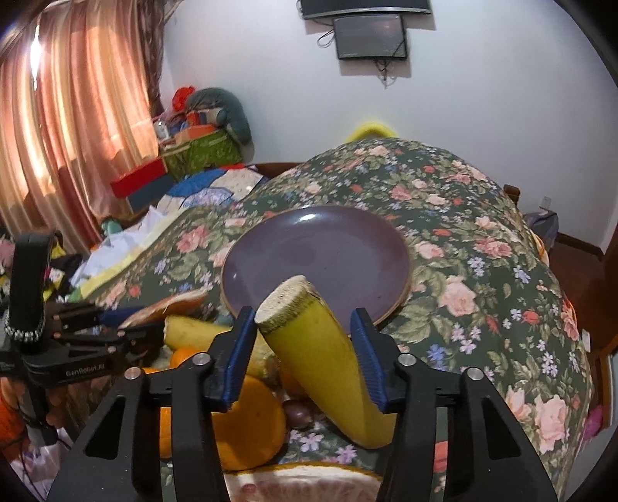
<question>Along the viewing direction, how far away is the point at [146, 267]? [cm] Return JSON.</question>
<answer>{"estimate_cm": 28.6}</answer>
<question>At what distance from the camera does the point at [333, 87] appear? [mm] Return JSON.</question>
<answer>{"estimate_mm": 1159}</answer>
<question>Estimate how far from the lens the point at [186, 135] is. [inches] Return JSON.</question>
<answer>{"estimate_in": 50.6}</answer>
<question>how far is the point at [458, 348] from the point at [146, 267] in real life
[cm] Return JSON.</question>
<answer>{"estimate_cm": 37.6}</answer>
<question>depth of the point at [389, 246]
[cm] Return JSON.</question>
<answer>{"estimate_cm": 24.2}</answer>
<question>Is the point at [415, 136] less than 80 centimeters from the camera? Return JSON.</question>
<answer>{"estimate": false}</answer>
